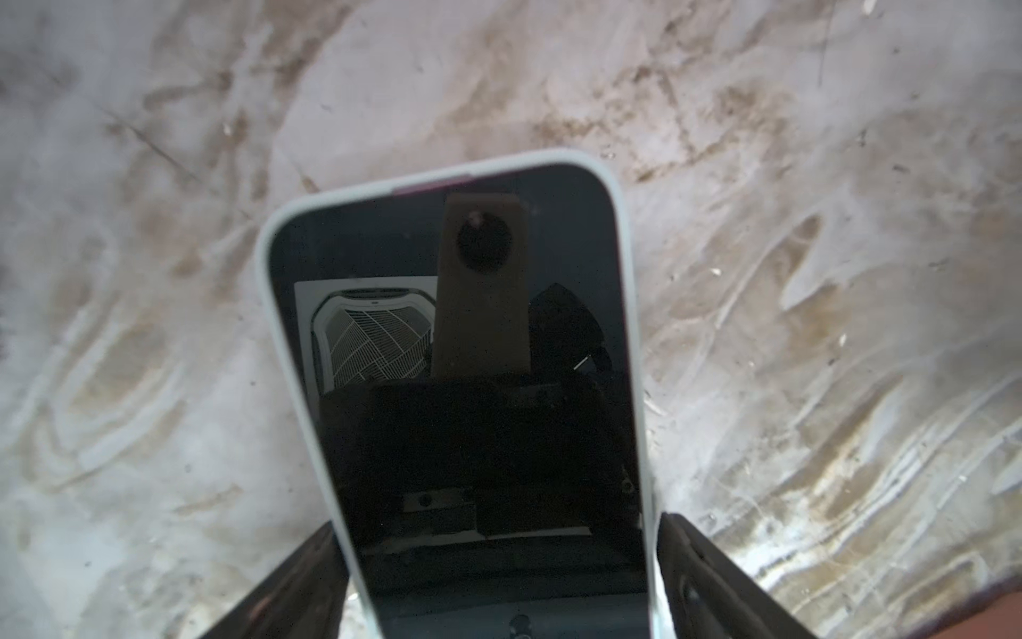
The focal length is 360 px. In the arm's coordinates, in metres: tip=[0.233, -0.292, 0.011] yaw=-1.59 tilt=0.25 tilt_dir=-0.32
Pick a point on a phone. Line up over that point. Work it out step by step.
Phone: pixel (445, 493)
Going straight down, the gripper lands at: (501, 544)
Gap right in the image: about -0.014 m
Gap up in the image: about 0.018 m
Image right, in the arm's axes = (cos(yaw), sin(yaw)) = (cos(-1.59), sin(-1.59)) = (-0.019, -1.000)
Image up, in the arm's axes = (-sin(yaw), cos(yaw)) = (1.000, -0.019)
Move = gap right * image right + gap up * image up = -0.014 * (-0.019, -1.000) + 0.018 * (1.000, -0.019) = (0.018, 0.014) m
New position = tip + move = (0.233, -0.292) + (0.018, 0.014) = (0.251, -0.278) m
Length of the move = sqrt(0.018^2 + 0.014^2) = 0.023 m
Lined up before the move (within 0.02 m)? 0.023 >= 0.02, so no
